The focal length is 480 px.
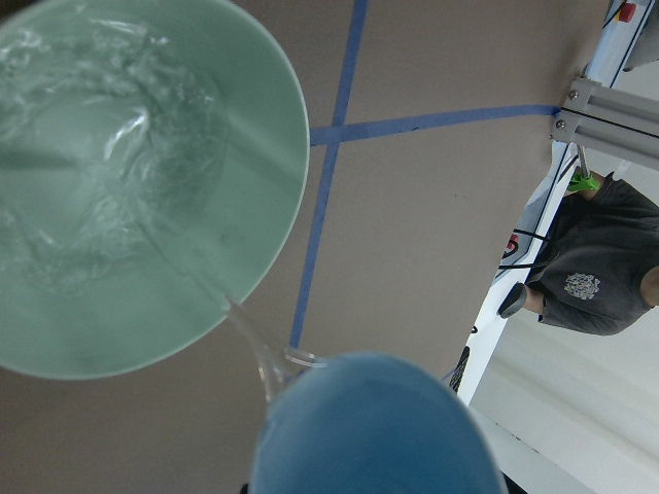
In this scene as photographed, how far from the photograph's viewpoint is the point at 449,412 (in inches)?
5.66

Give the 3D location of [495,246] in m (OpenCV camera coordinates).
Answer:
(0.203, 0.002, 0.581)

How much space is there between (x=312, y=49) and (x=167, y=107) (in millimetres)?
79

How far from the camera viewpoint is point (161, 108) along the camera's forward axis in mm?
170

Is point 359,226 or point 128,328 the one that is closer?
point 128,328

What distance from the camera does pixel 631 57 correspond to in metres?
0.96

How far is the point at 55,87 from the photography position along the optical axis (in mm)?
142

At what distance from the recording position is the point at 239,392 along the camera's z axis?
300 millimetres

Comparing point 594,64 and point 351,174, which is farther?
point 594,64

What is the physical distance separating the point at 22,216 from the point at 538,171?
1.795 feet

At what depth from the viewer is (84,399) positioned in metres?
0.21

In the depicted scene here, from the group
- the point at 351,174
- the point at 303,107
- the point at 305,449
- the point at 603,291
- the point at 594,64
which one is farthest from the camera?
the point at 603,291

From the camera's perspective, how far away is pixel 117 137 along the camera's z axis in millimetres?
163

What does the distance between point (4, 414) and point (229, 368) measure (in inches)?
4.63

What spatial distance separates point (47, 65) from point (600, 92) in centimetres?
52.1

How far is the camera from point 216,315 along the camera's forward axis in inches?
7.14

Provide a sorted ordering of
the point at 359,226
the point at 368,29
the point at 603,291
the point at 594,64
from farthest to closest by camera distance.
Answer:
the point at 603,291 → the point at 594,64 → the point at 359,226 → the point at 368,29

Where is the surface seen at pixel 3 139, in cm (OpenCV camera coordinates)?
(-9.5, -3.1, 13.8)

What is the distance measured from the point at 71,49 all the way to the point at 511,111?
0.38 m

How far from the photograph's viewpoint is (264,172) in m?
0.18

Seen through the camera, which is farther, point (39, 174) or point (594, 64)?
point (594, 64)

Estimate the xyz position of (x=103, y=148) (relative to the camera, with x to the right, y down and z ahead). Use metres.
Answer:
(-0.077, -0.033, 0.161)

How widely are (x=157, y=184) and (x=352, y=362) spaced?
0.331 feet
